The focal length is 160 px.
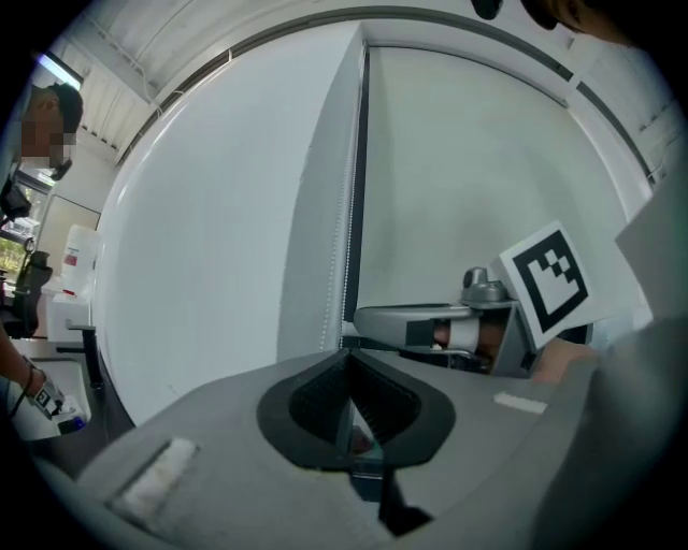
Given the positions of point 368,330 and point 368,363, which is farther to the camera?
point 368,330

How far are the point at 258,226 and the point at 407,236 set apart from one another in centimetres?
23.4

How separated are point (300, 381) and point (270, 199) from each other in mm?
120

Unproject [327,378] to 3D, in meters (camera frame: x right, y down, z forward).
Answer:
(-0.009, 0.056, 0.077)

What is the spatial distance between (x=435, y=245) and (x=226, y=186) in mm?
296

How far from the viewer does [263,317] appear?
0.097 meters

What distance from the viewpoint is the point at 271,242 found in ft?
0.342

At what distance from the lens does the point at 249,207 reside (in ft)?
0.365

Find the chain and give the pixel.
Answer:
(348, 246)

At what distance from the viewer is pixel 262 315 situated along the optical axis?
0.319ft

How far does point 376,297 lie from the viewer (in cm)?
26.2

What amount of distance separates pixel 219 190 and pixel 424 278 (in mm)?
290

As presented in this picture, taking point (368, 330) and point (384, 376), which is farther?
point (368, 330)

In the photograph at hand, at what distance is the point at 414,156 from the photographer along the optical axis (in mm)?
287

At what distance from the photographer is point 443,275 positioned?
9.49 inches

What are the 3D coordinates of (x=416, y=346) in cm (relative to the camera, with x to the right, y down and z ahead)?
(6.0, 6.2, 12.2)

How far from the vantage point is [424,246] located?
25.6 centimetres
